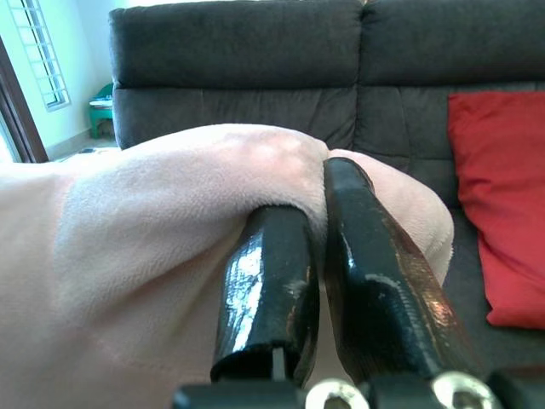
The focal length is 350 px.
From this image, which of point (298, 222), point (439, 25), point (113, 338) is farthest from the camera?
point (439, 25)

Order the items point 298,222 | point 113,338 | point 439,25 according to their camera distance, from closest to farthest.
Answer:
point 298,222
point 113,338
point 439,25

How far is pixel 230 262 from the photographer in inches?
2.47

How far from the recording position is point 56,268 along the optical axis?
89mm

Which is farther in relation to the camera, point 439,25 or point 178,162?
point 439,25

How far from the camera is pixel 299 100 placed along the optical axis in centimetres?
91.3

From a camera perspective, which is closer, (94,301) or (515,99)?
(94,301)

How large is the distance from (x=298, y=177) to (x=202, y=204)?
2.2cm

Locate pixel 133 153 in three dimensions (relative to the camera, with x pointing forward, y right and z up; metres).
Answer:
(0.086, -0.035, 0.011)

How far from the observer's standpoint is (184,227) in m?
0.074

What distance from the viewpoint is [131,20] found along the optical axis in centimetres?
89.4

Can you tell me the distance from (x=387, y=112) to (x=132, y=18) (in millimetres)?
713

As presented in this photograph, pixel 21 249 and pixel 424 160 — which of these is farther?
pixel 424 160

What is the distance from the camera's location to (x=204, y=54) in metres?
0.881

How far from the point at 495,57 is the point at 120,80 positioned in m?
0.982

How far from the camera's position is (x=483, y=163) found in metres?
0.787

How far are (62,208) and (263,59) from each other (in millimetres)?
861

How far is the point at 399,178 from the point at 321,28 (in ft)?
2.837

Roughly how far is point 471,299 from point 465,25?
65.0cm

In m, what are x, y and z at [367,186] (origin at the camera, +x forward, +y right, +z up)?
(0.079, 0.022, 0.003)

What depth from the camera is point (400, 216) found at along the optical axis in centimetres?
9.1

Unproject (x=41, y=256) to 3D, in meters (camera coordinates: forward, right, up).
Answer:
(0.093, -0.063, -0.016)

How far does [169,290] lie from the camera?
83 millimetres
